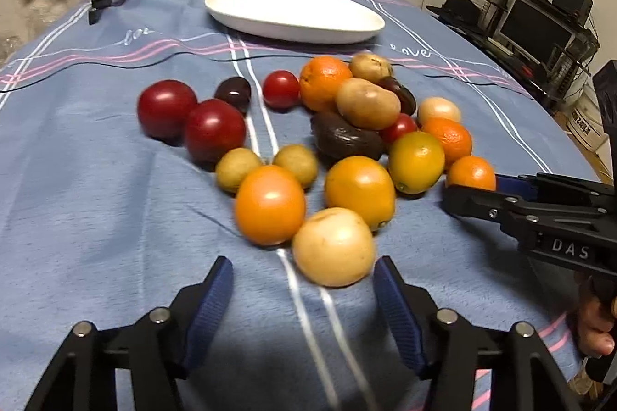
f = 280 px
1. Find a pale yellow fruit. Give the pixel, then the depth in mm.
(x=332, y=247), 115 mm
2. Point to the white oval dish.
(x=294, y=30)
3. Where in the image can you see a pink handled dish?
not in frame
